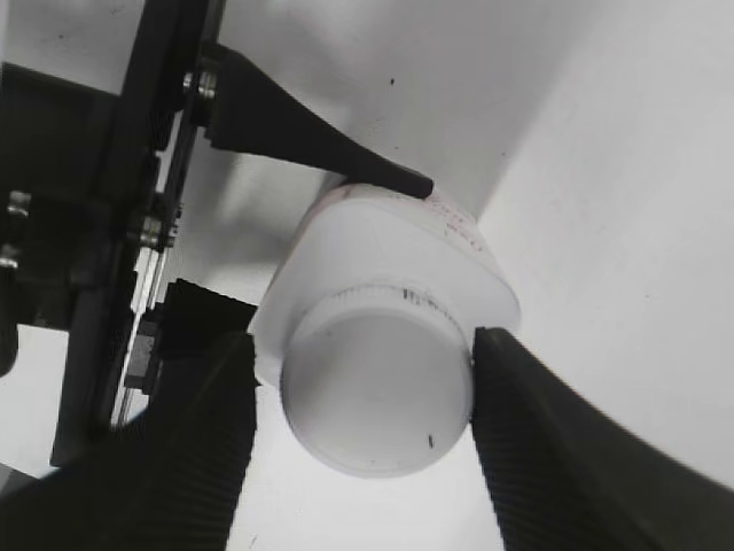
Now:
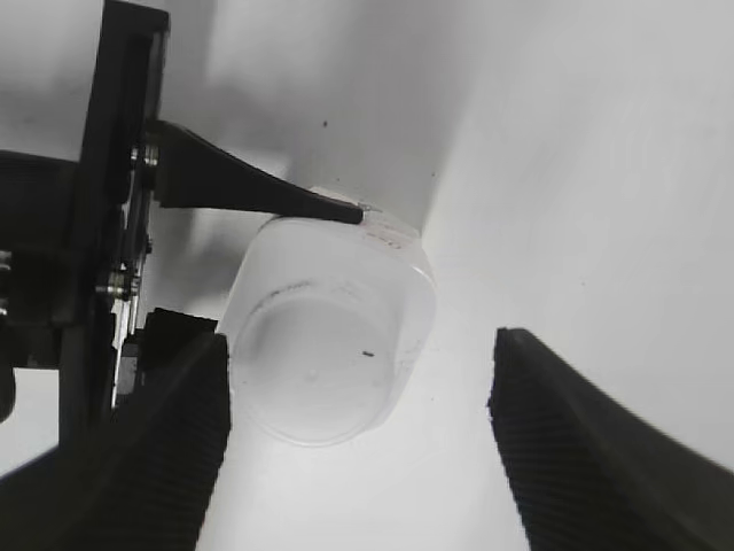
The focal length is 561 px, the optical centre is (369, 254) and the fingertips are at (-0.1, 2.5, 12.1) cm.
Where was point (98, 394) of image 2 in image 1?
[107, 363]
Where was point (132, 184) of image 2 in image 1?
[176, 125]
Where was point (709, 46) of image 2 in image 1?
out of view
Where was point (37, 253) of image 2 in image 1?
[60, 200]
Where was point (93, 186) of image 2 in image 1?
[135, 119]
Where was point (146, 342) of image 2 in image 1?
[165, 320]
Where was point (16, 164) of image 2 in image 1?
[46, 90]
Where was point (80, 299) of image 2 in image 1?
[104, 258]
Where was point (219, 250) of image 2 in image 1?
[255, 215]
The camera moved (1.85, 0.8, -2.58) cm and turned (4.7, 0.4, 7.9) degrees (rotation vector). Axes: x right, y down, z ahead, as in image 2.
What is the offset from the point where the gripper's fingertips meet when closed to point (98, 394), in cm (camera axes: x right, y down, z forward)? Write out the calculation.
In image 1: (107, 363)
Lens distortion: small
With the camera's turn undone = (107, 363) rotated by (-4.7, -0.4, -7.9) degrees = (117, 448)
Parallax in y = 448 - 394 = 54 px
Pixels from centre = 448 - 254 = 194 px
Depth = (focal length × move down - pixels from centre × move ahead) / parallax = (561 × 0.8 - 194 × (-2.58)) / 54 = (448.8 - (-500.52)) / 54 = 949.32 / 54 = 17.6 cm
Right of the camera = (x - centre x) × depth / focal length = (98 - 369) × 17.6 / 561 = -8.5 cm
Down from the camera = (y - centre y) × depth / focal length = (394 - 254) × 17.6 / 561 = 4.4 cm
From the fingertips = (right, down, depth) - fingertips = (-8.5, 4.4, 17.6) - (-0.1, 2.5, 12.1) = (-8.4, 1.9, 5.5) cm
If I closed now, would that point be between the fingertips? no
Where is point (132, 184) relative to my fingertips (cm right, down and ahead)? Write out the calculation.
In image 1: (176, 125)
Lens distortion: small
With the camera's turn undone = (176, 125) rotated by (-4.7, -0.4, -7.9) degrees = (162, 200)
Parallax in x = 162 - 132 = 30 px
Pixels from centre = 162 - 369 = -207 px
Depth = (focal length × move right - pixels from centre × move ahead) / parallax = (561 × 1.85 - (-207) × (-2.58)) / 30 = (1037.85 - 534.06) / 30 = 503.79 / 30 = 16.8 cm
Right of the camera = (x - centre x) × depth / focal length = (132 - 369) × 16.8 / 561 = -7.1 cm
Down from the camera = (y - centre y) × depth / focal length = (184 - 254) × 16.8 / 561 = -2.1 cm
From the fingertips = (right, down, depth) - fingertips = (-7.1, -2.1, 16.8) - (-0.1, 2.5, 12.1) = (-7.0, -4.6, 4.7) cm
If I closed now, would that point be between the fingertips? no
